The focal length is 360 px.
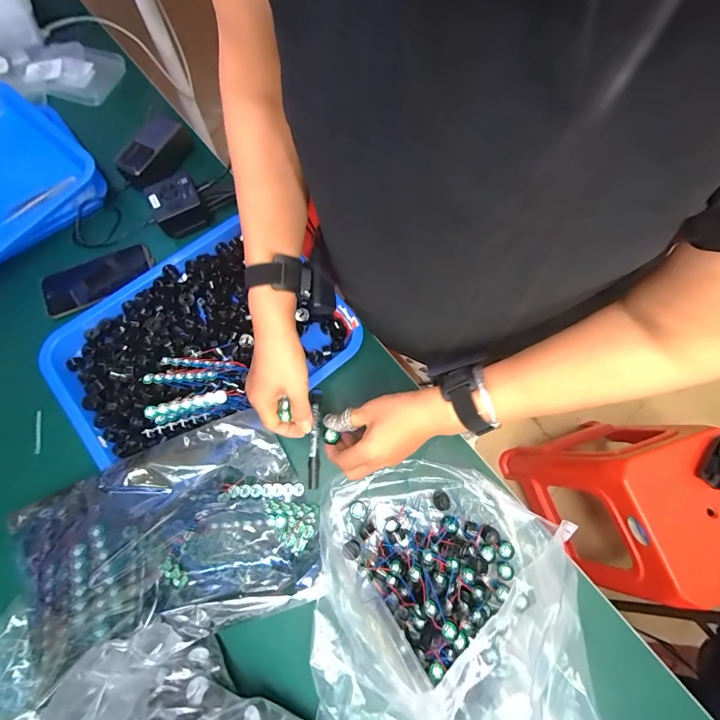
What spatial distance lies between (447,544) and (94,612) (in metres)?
0.40

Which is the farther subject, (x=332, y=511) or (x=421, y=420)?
(x=332, y=511)

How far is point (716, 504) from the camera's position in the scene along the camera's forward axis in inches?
28.44

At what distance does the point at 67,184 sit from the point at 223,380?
40.0 cm

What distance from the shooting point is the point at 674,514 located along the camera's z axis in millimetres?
727

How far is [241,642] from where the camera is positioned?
42.9cm

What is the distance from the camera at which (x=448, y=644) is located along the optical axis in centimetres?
39.5

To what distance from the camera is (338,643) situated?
0.40 metres

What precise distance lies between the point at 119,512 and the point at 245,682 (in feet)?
0.81

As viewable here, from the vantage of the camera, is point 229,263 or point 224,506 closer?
point 224,506

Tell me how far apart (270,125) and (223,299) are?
0.932ft

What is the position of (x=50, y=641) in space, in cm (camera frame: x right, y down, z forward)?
(-32.7, 29.7, 37.5)

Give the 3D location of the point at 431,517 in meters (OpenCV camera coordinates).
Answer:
(0.094, 0.206, 0.465)

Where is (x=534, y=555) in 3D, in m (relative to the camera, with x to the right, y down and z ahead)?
(0.216, 0.242, 0.440)

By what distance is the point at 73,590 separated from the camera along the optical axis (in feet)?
1.27

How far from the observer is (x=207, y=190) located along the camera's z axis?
1.934 ft

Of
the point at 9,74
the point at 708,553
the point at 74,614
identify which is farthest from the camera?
the point at 708,553

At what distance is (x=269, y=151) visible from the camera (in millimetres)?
322

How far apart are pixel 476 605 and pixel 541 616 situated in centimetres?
7.5

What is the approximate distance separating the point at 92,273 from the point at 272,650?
23.45 inches

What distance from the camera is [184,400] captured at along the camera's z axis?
454 mm

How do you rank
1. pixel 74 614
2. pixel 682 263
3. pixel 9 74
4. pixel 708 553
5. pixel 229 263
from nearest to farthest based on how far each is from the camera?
1. pixel 682 263
2. pixel 74 614
3. pixel 229 263
4. pixel 9 74
5. pixel 708 553

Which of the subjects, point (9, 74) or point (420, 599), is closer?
point (420, 599)
